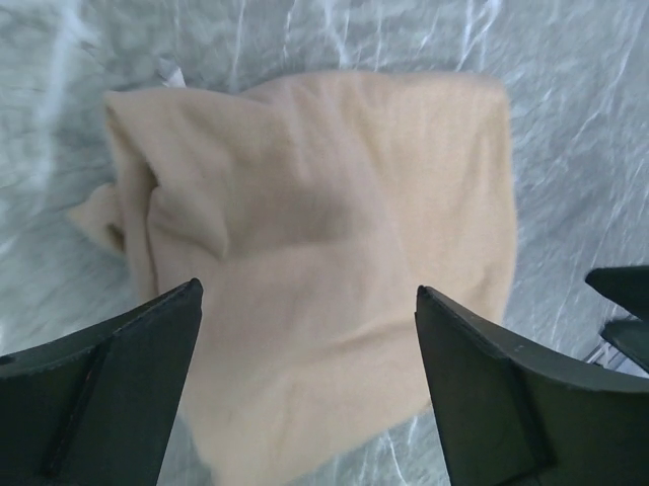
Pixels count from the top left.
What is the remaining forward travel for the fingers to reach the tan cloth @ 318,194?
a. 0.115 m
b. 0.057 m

b.

